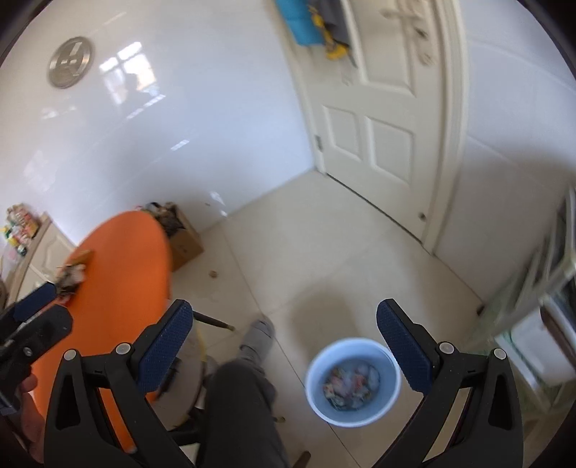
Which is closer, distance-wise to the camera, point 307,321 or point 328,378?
point 328,378

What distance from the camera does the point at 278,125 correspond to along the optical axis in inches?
49.79

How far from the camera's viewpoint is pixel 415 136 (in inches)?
25.81

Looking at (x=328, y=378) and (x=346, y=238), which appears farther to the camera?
(x=346, y=238)

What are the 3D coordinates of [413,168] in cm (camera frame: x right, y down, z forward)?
(53.2, -28.3, 76.4)

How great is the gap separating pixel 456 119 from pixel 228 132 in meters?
1.125

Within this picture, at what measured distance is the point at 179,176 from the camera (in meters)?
1.167

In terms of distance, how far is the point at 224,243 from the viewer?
51.13 inches

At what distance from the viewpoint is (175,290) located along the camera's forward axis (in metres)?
1.163

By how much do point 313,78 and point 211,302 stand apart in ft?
4.195

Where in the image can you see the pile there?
(72,275)

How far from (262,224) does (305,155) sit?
0.594m

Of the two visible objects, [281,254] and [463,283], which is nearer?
[463,283]

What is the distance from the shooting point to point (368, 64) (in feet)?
1.985

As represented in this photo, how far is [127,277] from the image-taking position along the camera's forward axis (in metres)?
0.274

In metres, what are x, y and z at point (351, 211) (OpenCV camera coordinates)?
(0.387, -0.147, 1.204)

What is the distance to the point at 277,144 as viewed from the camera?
4.407 ft

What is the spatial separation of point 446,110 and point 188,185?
1.321 metres
